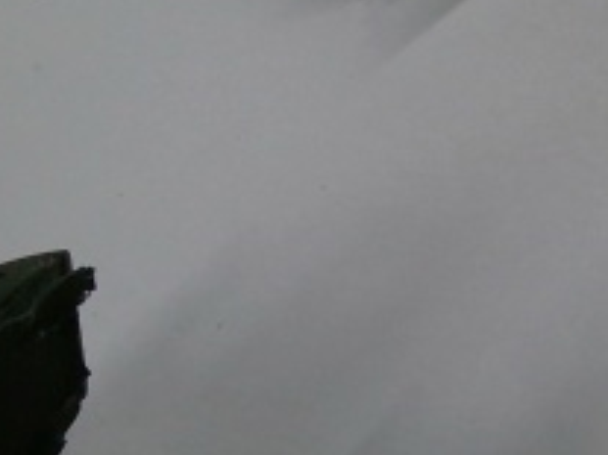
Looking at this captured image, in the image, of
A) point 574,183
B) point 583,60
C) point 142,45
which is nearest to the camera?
point 574,183

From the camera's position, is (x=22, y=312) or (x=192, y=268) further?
(x=192, y=268)

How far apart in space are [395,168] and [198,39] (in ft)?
0.28

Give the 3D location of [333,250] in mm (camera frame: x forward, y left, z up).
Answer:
(171, -8, -6)

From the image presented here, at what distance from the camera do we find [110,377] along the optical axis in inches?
6.28

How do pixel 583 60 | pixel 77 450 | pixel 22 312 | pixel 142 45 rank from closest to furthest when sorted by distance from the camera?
pixel 22 312
pixel 77 450
pixel 583 60
pixel 142 45

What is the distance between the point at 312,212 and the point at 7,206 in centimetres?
9.0

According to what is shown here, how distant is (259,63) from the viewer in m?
0.21

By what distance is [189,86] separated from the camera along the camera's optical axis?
0.689 feet

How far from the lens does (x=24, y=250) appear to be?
0.602ft

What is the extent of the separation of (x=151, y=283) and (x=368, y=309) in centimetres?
5.8

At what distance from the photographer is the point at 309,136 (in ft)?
0.63

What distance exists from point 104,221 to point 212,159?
3.6cm

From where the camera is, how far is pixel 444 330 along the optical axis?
15.5cm

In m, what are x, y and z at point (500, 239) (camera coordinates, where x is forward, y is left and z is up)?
(0.166, -0.052, -0.003)

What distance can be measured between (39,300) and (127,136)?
130 mm

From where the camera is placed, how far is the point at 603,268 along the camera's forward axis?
0.16 m

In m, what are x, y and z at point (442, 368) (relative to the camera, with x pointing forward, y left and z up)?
(0.150, -0.033, -0.034)

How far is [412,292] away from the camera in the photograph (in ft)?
0.53

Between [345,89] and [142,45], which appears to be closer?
[345,89]

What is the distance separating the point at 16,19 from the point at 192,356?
0.498 feet

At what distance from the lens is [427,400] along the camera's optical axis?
0.15 m

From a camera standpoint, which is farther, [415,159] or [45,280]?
[415,159]
